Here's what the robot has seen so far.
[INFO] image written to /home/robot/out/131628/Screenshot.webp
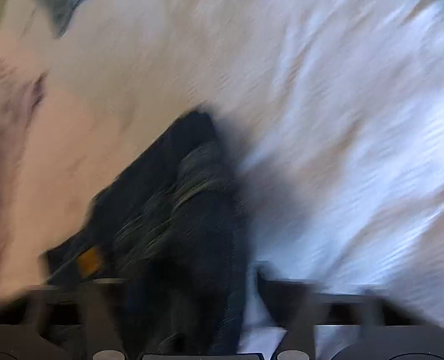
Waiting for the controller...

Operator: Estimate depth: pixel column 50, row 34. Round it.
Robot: Somewhere near 42 centimeters.
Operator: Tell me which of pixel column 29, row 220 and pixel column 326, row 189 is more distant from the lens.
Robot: Probably pixel column 29, row 220.
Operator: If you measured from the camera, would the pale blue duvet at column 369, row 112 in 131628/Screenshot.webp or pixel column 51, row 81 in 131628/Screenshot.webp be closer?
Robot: Pretty sure it's the pale blue duvet at column 369, row 112 in 131628/Screenshot.webp.
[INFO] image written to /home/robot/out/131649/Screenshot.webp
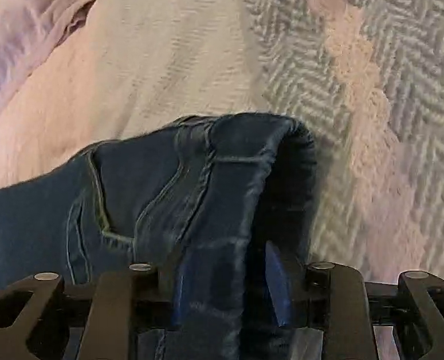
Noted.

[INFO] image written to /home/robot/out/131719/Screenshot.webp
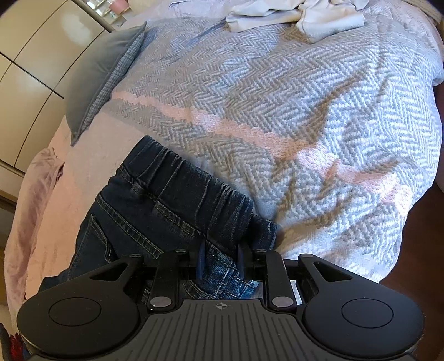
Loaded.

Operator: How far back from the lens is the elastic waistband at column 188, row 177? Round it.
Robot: The depth is 18 centimeters.
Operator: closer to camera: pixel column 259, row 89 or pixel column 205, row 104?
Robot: Pretty sure it's pixel column 259, row 89.
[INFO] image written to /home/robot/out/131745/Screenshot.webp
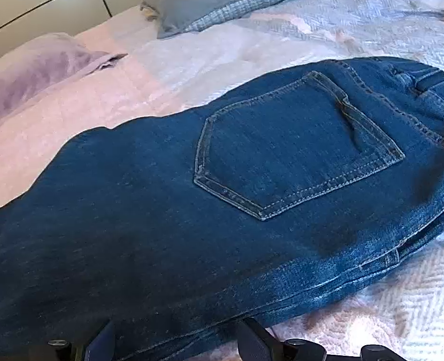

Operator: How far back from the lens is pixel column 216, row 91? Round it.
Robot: Looks like 43 centimeters.
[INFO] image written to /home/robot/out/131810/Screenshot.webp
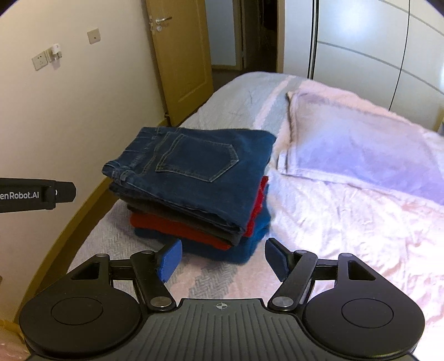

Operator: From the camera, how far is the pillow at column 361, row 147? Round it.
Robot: It's about 52 centimeters away.
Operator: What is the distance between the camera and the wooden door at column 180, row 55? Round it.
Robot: 155 centimeters, roughly.
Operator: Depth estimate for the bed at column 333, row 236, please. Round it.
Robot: It's roughly 46 centimeters from the lens.
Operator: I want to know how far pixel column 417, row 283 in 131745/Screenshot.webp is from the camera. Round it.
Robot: The depth is 17 centimeters.
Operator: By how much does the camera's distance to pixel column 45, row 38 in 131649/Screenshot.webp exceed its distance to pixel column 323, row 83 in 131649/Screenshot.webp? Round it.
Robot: Roughly 35 centimeters farther from the camera.
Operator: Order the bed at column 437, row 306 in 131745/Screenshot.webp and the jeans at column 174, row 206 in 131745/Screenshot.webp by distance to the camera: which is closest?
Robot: The bed is nearer.
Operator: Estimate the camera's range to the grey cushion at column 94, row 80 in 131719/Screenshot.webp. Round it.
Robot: 47 centimeters or so.
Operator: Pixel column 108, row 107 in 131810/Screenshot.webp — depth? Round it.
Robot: 122 centimeters, roughly.
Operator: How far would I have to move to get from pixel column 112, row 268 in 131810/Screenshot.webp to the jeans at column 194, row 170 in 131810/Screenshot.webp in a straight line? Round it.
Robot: Best guess: 29 centimeters.
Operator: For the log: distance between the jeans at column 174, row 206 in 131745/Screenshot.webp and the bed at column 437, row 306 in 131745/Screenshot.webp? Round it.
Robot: Somewhere around 18 centimeters.
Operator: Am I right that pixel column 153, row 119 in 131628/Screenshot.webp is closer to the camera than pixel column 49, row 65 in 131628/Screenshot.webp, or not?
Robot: Yes
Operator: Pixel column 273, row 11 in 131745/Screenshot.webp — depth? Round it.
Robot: It's about 65 centimeters away.
